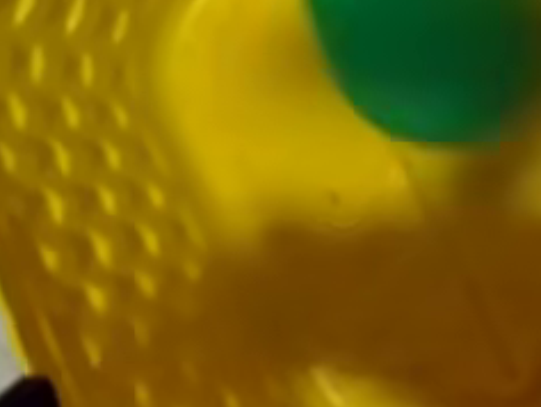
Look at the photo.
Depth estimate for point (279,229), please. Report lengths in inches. The depth is 11.5 in.
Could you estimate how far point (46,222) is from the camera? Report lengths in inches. Maybe 9.3 in.
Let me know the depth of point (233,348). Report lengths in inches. It's 10.7 in away.
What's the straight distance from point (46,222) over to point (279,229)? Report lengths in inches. Around 3.4 in, point to point.
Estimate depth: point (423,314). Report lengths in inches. I'd say 10.9 in.
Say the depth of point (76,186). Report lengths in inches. Approximately 10.0 in.
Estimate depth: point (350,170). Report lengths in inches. Approximately 11.3 in.
